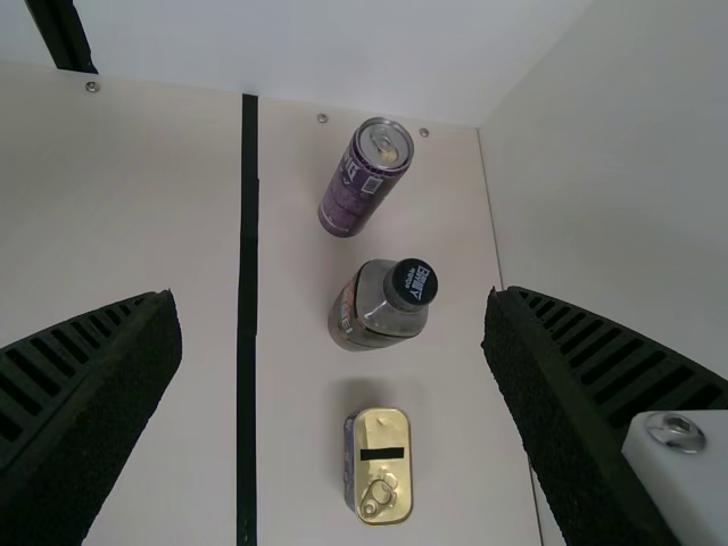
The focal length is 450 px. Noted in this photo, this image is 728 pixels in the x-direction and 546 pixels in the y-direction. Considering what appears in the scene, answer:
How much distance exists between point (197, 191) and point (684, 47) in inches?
18.39

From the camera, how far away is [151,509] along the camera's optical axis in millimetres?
384

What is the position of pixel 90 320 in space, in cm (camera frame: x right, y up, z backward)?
(-5.5, -1.0, -8.8)

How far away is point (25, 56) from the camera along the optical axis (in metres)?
0.462

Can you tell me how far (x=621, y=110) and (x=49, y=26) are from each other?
553mm

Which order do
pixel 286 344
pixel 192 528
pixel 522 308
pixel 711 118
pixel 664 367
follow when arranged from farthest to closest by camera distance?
1. pixel 286 344
2. pixel 192 528
3. pixel 711 118
4. pixel 522 308
5. pixel 664 367

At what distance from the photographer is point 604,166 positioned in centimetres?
42.9

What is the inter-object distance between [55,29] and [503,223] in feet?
1.744

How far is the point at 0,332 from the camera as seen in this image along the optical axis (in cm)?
39.0

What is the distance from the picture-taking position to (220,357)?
0.439m

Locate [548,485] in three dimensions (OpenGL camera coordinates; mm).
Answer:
(32, -37, -77)

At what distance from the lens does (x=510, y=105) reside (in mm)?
570

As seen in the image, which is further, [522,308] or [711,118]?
[711,118]

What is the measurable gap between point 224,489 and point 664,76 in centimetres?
52.7

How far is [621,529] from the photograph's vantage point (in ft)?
0.180

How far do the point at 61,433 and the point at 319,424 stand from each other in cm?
40.6

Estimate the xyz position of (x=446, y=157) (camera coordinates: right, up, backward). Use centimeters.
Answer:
(11.0, 15.5, -60.4)

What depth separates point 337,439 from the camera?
1.472 feet

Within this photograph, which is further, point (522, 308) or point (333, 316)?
point (333, 316)

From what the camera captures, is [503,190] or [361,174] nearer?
[361,174]

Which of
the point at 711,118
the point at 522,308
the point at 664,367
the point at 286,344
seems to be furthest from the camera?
the point at 286,344

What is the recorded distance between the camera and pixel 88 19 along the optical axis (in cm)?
42.7

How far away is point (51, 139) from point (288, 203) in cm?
24.8
